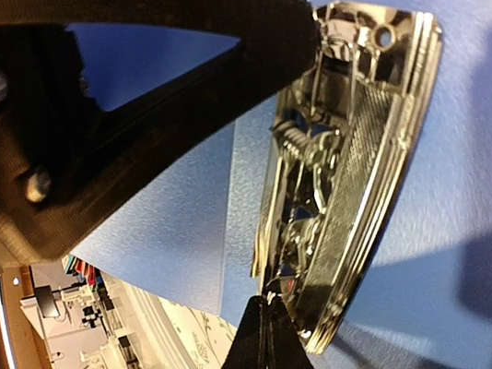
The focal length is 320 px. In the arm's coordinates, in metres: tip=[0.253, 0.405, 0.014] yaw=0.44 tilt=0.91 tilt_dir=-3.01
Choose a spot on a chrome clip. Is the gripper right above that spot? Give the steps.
Chrome clip: at (349, 119)
Where the gripper would land: (271, 305)
Offset right in the picture ~ 0.024 m
Offset up in the picture ~ 0.062 m
Picture right, in the arm's axes = (cos(yaw), sin(yaw)) = (cos(0.44), sin(0.44)) = (0.905, 0.426)
Picture up, in the arm's axes = (-sin(yaw), cos(yaw)) = (-0.426, 0.905)
Move = offset right * picture right + offset up * picture up = 0.024 * (0.905, 0.426) + 0.062 * (-0.426, 0.905) = (-0.005, 0.066) m
Target = tip + move = (0.253, 0.405) + (-0.005, 0.066) = (0.248, 0.471) m
Length of the move = sqrt((-0.005)**2 + 0.066**2) = 0.066 m
Lined up (within 0.02 m)? 0.066 >= 0.02, so no
